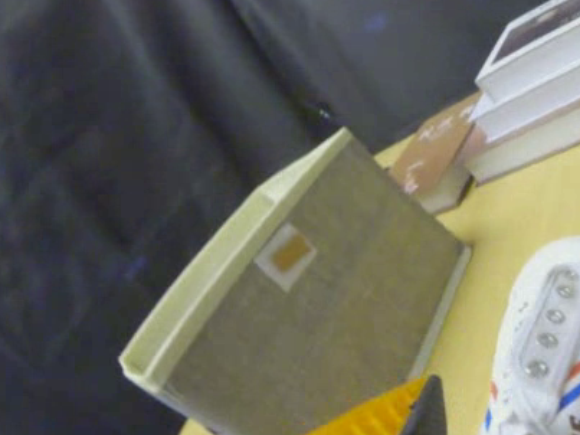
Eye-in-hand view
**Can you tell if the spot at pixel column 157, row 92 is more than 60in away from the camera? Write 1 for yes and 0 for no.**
0

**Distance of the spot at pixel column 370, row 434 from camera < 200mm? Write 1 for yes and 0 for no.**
1

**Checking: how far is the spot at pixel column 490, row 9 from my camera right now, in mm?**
802

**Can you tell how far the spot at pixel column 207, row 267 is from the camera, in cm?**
50.3

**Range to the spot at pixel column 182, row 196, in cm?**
104.4

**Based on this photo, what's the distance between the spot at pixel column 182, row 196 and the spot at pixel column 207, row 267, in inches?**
22.6

